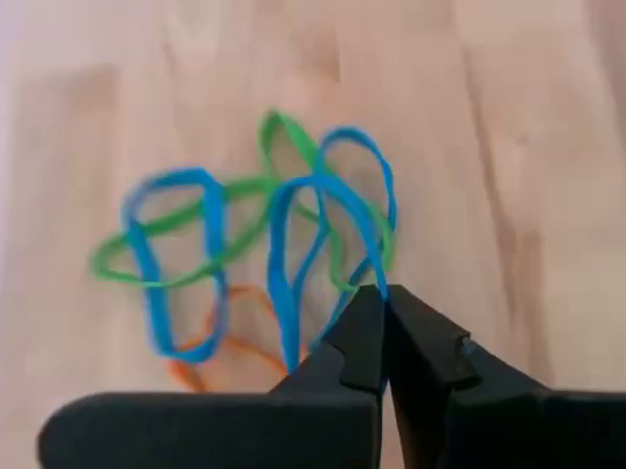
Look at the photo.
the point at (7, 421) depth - 15.4 cm.
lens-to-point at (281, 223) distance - 15.2 cm.
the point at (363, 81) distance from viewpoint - 16.1 cm.
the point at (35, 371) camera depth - 15.6 cm.
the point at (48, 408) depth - 15.2 cm.
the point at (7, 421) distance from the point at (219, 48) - 15.9 cm.
